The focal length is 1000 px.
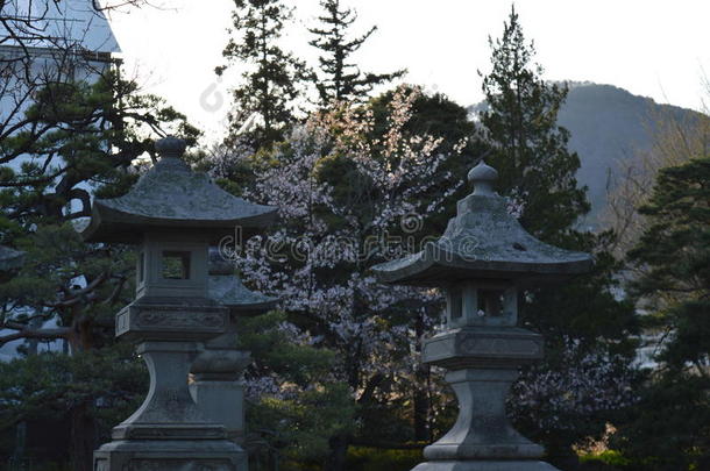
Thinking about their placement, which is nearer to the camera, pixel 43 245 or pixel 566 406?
pixel 43 245

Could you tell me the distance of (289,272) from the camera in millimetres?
21906

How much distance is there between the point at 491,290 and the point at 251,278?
39.8 ft

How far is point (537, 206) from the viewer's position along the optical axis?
22656mm

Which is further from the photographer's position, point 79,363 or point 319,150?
point 319,150

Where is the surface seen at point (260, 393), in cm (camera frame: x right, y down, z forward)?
(-162, 270, 1712)

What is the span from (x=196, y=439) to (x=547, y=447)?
48.2 ft

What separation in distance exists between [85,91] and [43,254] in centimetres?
324

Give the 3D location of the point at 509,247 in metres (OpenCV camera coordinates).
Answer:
(1.41, 0.11, 9.15)

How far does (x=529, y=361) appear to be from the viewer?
910 centimetres

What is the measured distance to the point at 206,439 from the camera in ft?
29.8

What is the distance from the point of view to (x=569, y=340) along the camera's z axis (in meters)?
22.2

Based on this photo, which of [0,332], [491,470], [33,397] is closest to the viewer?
[491,470]

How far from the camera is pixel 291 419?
1541 cm

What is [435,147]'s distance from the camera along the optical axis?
23.9 metres

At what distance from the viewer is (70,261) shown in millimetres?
16156

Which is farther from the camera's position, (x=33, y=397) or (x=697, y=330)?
(x=697, y=330)

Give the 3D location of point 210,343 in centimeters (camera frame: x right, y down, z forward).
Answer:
(-162, 121, 1120)

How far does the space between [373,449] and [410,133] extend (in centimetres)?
788

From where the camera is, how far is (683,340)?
18797 mm

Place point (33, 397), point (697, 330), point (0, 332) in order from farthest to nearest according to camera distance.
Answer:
point (0, 332)
point (697, 330)
point (33, 397)

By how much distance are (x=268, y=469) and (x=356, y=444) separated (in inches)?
179

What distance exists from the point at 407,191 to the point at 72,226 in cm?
875
